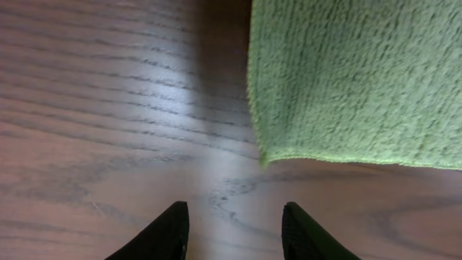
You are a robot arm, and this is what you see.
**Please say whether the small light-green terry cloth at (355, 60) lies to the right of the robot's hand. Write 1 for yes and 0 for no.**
1

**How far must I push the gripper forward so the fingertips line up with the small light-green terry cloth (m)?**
0.035 m.

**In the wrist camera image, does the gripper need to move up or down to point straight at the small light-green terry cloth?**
Up.

